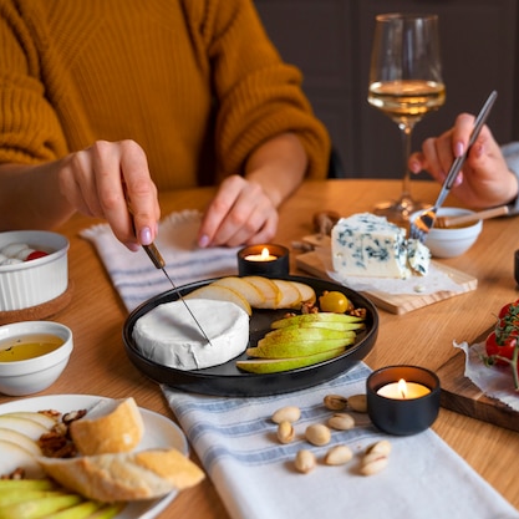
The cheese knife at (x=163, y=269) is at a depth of 1.2 meters.
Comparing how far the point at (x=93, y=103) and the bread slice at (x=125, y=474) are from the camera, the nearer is the bread slice at (x=125, y=474).
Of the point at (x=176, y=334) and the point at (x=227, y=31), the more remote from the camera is the point at (x=227, y=31).
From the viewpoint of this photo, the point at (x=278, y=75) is 1.8 meters away.
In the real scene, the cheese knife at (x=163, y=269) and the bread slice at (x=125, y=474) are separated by 0.3 meters, point to point.
